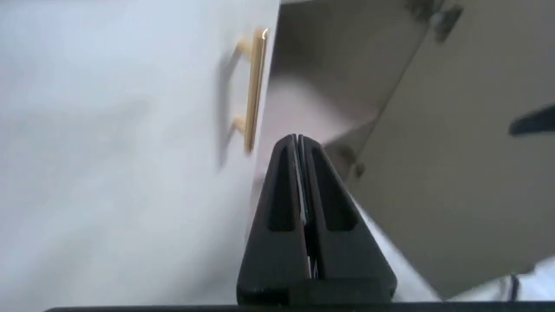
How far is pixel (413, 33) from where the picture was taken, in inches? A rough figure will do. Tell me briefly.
It's 23 inches away.

